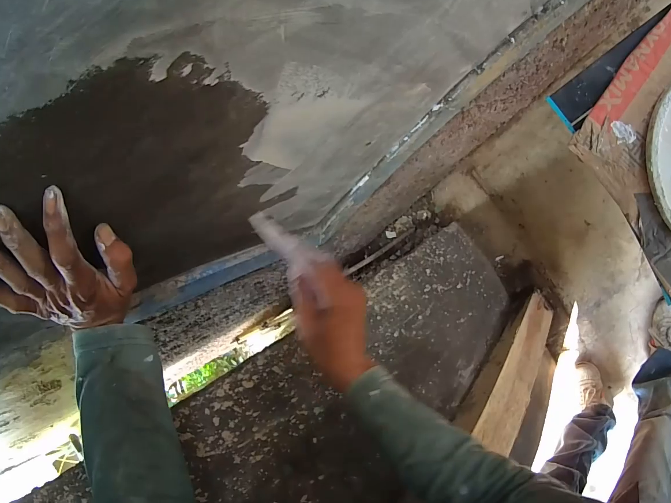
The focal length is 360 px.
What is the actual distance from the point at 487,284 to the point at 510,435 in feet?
1.551

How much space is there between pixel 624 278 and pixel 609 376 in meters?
0.313

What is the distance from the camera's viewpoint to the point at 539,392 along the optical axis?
28.80 inches

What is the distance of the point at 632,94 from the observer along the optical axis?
0.344 m

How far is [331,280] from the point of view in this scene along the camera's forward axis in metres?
0.353

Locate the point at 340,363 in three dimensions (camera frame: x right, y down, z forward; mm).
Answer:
(3, 114, 353)

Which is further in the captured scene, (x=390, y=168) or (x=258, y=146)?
(x=390, y=168)

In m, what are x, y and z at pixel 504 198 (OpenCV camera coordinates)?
(0.452, -0.143, 0.876)

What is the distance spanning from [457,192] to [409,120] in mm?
564

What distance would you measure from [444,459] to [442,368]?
334 mm

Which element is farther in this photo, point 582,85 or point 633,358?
point 633,358

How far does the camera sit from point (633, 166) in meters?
0.379

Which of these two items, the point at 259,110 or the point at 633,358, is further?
the point at 633,358

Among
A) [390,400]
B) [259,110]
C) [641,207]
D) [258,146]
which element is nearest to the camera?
[259,110]

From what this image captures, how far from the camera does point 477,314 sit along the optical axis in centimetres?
77.4

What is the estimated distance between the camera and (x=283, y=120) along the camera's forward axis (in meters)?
0.271

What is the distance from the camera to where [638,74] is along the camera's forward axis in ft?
1.062

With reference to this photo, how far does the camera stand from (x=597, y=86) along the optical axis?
386 millimetres

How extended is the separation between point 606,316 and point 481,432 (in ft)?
2.008

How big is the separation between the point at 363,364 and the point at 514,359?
16.51 inches

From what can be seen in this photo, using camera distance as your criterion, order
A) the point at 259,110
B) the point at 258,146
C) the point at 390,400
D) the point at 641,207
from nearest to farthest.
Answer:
the point at 259,110 → the point at 258,146 → the point at 390,400 → the point at 641,207

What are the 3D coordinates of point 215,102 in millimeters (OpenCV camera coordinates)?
(-80, -95, 207)

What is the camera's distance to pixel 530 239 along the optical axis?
34.02 inches
